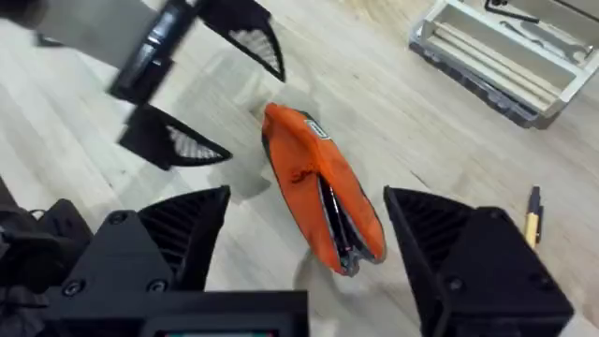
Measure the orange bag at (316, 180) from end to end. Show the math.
Real size: about 21.2 cm
Edges: (278, 105), (358, 260)
Size in pixels = sqrt((358 - 278)^2 + (260 - 105)^2) = 174 px
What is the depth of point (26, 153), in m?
0.573
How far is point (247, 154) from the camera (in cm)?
49.9
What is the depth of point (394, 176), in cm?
45.1
